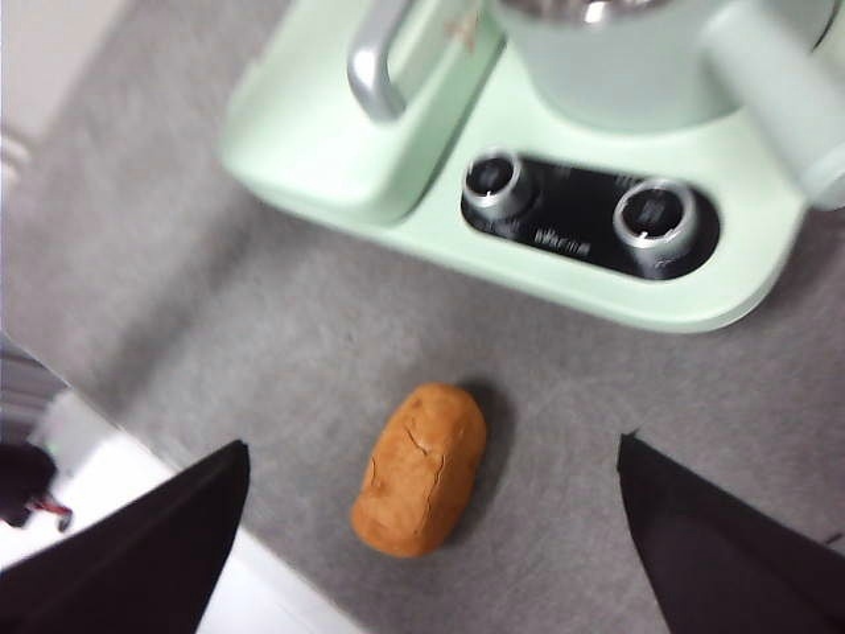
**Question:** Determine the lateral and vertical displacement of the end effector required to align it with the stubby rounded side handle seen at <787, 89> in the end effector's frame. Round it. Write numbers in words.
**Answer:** twelve centimetres right, then seven centimetres up

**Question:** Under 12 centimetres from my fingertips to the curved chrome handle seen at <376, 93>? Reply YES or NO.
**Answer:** NO

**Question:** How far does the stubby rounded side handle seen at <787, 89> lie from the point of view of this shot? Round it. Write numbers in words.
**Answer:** twenty centimetres

